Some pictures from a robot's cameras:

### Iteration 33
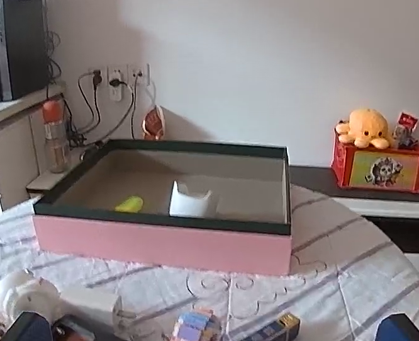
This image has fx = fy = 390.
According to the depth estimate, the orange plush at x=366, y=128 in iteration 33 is 1.24 metres from the camera.

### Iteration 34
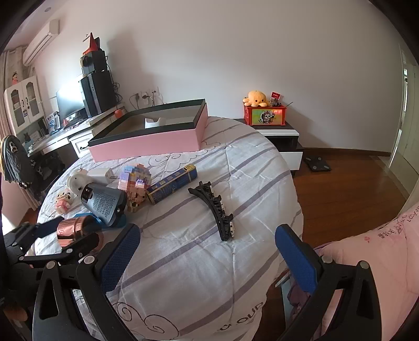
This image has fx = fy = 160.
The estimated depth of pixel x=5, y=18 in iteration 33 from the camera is 1.11 metres.
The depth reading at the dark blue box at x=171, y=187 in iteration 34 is 0.22 metres.

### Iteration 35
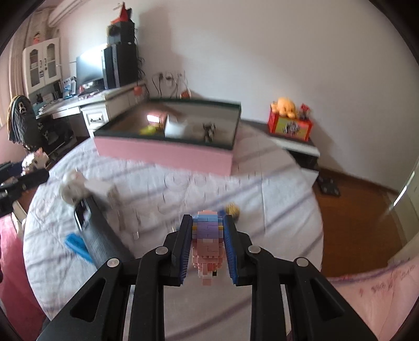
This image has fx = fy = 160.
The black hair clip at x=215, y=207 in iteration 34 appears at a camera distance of 0.18 metres.
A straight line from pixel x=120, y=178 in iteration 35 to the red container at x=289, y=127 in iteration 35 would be 1.16 metres long.
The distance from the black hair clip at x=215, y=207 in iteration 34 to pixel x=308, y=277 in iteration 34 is 0.13 metres.
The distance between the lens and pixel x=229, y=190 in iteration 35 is 0.23 metres.
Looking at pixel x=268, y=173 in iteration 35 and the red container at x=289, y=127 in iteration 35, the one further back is the red container at x=289, y=127 in iteration 35.
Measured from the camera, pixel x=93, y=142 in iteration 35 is 0.34 metres away.
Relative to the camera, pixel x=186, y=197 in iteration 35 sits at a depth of 0.22 metres.
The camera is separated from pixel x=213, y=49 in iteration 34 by 1.00 metres.
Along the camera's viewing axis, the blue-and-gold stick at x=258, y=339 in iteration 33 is 0.27 metres out.
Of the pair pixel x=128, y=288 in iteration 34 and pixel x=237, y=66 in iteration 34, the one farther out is pixel x=237, y=66 in iteration 34.
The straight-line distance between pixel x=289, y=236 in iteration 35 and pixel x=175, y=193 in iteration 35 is 0.16 metres.
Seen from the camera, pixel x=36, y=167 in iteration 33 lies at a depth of 1.33 metres.
